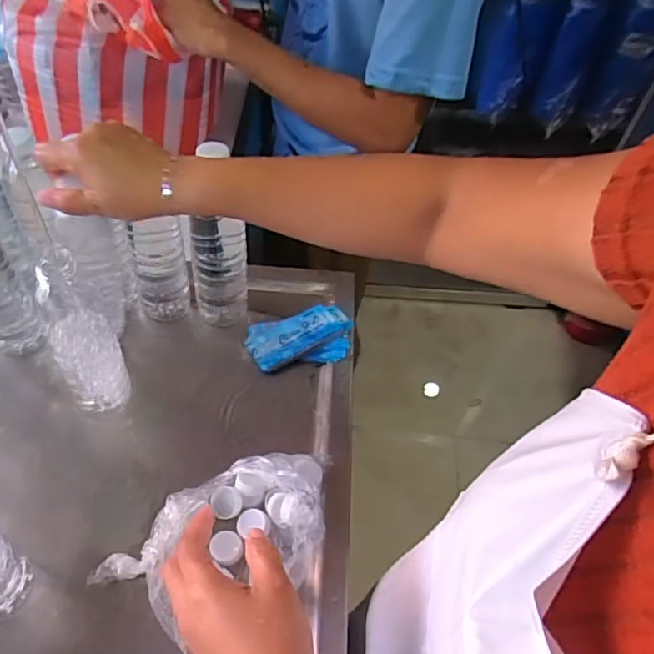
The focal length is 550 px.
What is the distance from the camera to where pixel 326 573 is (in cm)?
48.7

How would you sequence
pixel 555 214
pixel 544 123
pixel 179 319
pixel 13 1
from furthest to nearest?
pixel 544 123 > pixel 13 1 > pixel 179 319 > pixel 555 214

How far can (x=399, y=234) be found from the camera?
1.517 feet

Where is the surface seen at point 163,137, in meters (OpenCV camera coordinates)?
(-0.255, -0.283, 0.865)

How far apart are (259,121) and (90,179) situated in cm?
98.5

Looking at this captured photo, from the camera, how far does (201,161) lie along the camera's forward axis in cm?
46.7

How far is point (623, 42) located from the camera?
227.1cm

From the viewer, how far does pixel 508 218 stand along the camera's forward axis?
380 millimetres

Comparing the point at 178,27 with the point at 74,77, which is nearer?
the point at 178,27

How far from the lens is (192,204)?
0.46 m

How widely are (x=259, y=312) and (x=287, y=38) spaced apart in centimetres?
45.4

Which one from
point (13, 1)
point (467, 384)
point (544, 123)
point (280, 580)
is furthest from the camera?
point (544, 123)

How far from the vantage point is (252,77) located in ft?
2.35

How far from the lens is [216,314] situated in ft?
2.16

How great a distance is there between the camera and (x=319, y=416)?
0.59 m

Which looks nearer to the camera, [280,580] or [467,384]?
[280,580]

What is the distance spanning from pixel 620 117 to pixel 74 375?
2540 millimetres

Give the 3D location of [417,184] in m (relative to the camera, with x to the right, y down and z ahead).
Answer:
(0.064, -0.102, 0.444)

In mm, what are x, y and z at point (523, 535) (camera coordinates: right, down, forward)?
(95, 104, 273)

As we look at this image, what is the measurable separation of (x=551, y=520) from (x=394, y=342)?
1.56m

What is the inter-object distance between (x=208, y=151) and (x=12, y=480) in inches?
16.72

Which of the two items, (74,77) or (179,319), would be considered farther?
(74,77)

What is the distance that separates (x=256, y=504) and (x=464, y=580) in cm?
27.6
